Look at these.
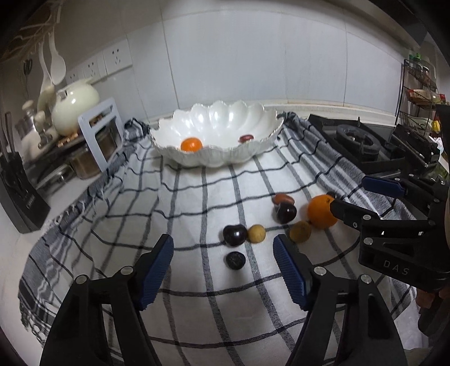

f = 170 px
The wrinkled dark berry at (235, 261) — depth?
17.9 cm
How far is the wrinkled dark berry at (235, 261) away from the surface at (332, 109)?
61.7 cm
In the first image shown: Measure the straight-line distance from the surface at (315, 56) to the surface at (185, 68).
40.8 cm
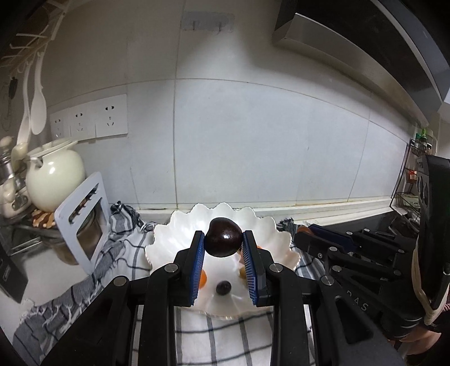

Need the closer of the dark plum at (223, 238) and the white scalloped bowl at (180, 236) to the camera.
the dark plum
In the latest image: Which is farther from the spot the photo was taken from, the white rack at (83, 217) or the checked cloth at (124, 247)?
the checked cloth
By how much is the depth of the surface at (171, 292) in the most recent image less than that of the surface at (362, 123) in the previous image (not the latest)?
28.0 cm
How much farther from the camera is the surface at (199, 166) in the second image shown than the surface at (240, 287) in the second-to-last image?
23.2 cm
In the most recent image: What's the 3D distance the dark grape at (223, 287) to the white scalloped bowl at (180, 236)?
15.3 cm
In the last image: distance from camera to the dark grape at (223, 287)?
26.7 cm
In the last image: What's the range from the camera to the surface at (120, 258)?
30.2 cm
